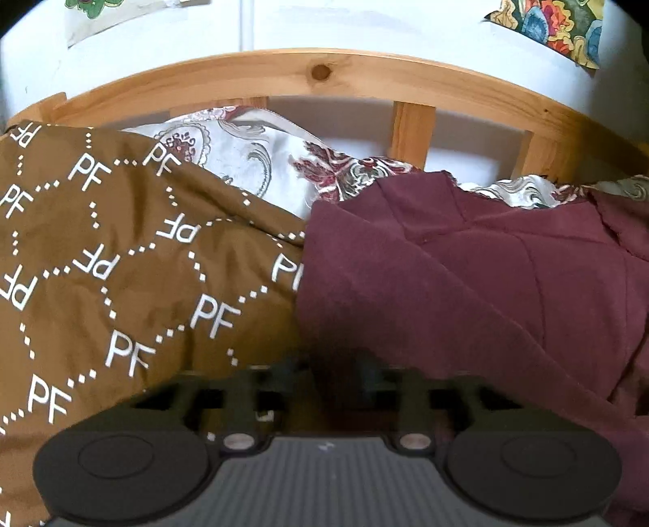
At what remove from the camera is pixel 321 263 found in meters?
0.20

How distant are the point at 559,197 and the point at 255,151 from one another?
367 millimetres

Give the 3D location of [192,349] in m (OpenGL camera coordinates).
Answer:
(-0.088, -0.044, -0.180)

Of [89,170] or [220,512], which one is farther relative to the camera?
[89,170]

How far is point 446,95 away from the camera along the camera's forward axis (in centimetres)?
26.7

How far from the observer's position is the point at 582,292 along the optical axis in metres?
0.18

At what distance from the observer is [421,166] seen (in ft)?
1.08

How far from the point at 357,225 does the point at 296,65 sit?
195 millimetres

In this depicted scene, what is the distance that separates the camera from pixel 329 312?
0.586ft

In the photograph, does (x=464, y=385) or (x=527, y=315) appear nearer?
(x=464, y=385)

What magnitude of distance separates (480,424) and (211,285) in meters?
0.18

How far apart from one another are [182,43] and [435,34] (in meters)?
0.32

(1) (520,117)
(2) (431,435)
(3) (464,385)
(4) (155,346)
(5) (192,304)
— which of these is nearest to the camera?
(2) (431,435)

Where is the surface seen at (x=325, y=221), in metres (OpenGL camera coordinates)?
(-0.002, 0.044, -0.219)

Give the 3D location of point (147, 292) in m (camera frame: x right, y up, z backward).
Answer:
(-0.123, -0.007, -0.179)

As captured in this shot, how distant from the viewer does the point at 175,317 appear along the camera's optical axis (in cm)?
18.2

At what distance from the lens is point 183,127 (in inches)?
9.72

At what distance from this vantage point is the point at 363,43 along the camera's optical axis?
0.28m

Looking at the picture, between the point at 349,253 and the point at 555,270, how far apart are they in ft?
0.55

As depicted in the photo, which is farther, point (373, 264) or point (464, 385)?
point (373, 264)

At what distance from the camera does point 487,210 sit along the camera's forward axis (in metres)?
0.27

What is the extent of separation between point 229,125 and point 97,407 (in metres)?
0.27

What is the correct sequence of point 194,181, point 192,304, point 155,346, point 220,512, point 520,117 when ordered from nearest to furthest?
point 220,512 → point 155,346 → point 192,304 → point 194,181 → point 520,117
